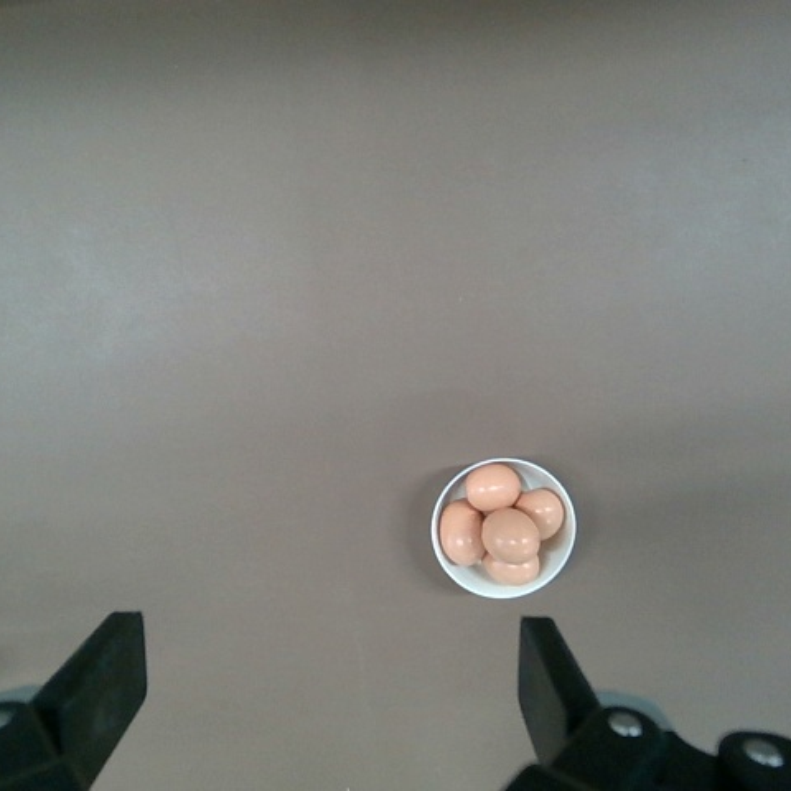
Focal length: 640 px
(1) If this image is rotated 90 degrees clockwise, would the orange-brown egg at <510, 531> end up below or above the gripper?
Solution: below
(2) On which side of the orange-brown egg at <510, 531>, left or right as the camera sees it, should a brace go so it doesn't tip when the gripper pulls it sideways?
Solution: left
